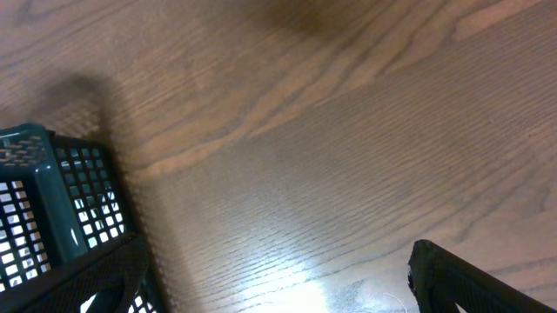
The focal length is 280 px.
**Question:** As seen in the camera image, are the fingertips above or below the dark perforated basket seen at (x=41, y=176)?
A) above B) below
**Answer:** B

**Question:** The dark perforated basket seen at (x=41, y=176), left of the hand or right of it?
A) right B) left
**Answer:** B

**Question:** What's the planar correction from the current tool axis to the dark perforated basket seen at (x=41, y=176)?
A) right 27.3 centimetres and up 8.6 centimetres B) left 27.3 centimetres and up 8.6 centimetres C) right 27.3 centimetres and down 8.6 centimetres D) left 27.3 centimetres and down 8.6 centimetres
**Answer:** D

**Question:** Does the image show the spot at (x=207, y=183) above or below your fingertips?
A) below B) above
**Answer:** B

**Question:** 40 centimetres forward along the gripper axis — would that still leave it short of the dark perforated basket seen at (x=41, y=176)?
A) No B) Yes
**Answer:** A

